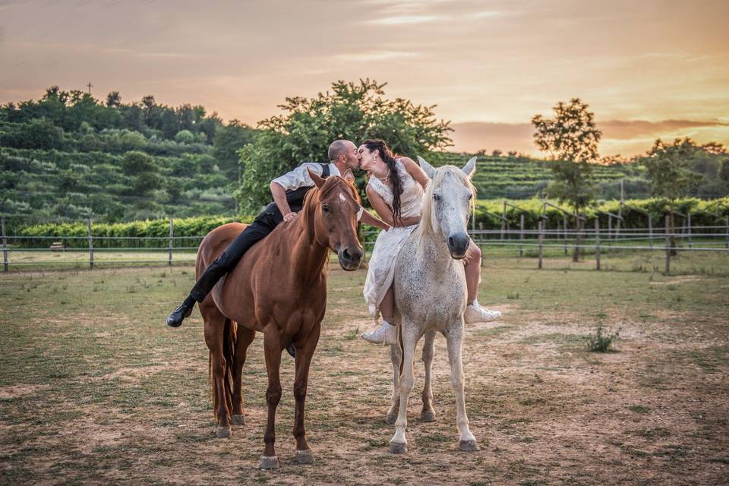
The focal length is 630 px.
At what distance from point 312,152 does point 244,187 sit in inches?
134

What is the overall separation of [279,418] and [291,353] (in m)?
0.93

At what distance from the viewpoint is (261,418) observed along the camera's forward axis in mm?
5445

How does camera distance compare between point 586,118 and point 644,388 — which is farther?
point 586,118

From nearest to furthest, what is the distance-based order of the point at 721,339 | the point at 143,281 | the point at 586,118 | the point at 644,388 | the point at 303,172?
the point at 303,172
the point at 644,388
the point at 721,339
the point at 143,281
the point at 586,118

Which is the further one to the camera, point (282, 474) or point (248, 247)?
point (248, 247)

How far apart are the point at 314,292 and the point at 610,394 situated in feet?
10.9

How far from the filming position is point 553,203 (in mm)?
38938

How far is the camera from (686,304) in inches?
472

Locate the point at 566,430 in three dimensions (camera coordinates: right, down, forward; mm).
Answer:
(1592, 1479, 4941)

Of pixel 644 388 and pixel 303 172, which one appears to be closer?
pixel 303 172

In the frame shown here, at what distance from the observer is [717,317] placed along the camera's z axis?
34.2 ft

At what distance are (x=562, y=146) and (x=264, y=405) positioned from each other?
2485cm

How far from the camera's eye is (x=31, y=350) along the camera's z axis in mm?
8164

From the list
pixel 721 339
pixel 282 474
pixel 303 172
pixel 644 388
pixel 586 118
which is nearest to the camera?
pixel 282 474

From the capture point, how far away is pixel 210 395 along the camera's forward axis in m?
6.07

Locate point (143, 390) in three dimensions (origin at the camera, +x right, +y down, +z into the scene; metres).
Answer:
(-2.19, 1.47, 6.22)

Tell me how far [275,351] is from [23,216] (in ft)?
179

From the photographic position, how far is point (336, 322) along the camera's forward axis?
1071 centimetres

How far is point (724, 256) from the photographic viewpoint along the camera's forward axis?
86.2ft

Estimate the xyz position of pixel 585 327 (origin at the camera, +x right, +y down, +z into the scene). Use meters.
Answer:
(3.48, 1.34, 9.88)

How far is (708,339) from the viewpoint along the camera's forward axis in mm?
8578

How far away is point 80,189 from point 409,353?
6667 cm
